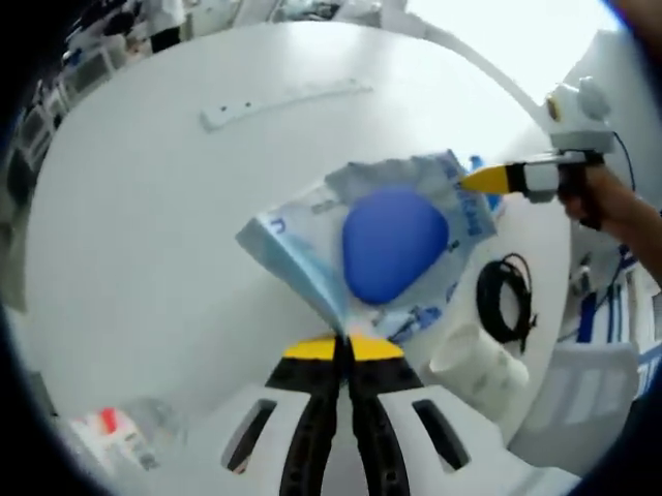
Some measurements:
Query: The spot at (517, 274) — depth?
A: 21 mm
B: 46 mm
C: 219 mm
D: 100 mm
Result: C: 219 mm
Query: What's the distance between the spot at (444, 346) and the spot at (517, 274)?
A: 162 mm
B: 331 mm
C: 1387 mm
D: 678 mm
Result: A: 162 mm
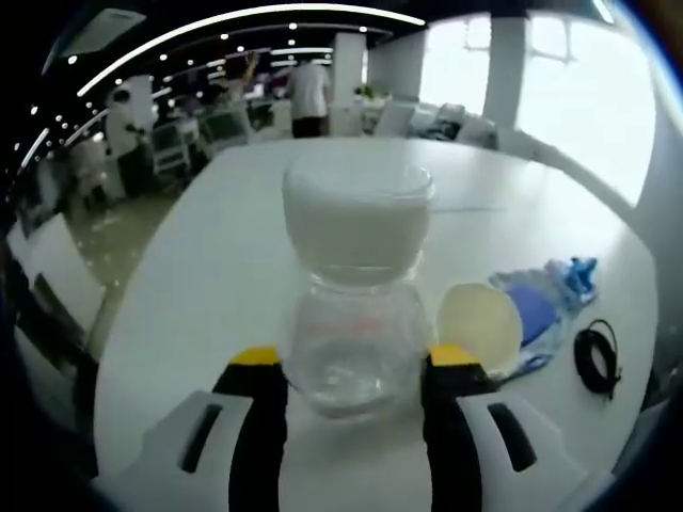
Query: The spot at (318, 128) — depth?
A: 9926 mm
B: 2334 mm
C: 4813 mm
Result: B: 2334 mm
Query: What's the distance between the spot at (467, 93) and the spot at (431, 226)?
A: 3491 mm
B: 21158 mm
C: 6365 mm
D: 11605 mm
Result: A: 3491 mm
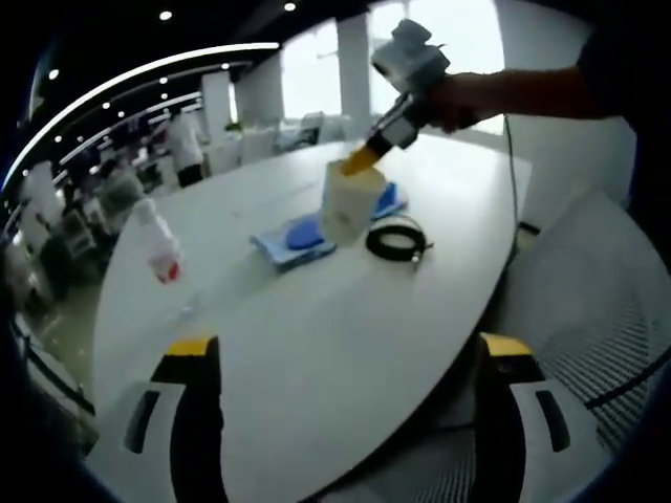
Query: The spot at (413, 306) — depth?
A: 126 mm
B: 275 mm
Result: B: 275 mm
Query: What's the distance between the spot at (477, 256) and the spot at (306, 95)?
A: 4135 mm
B: 8982 mm
Result: A: 4135 mm
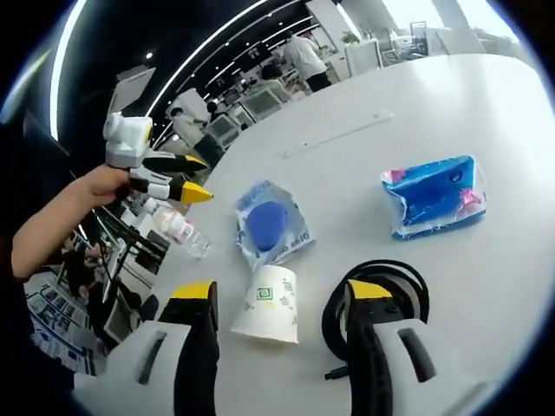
Query: The spot at (385, 77) — depth?
A: 505 mm
B: 708 mm
Result: A: 505 mm
Query: What's the distance between the spot at (162, 268) and the spot at (385, 77)?
A: 1061 mm
B: 570 mm
Result: A: 1061 mm
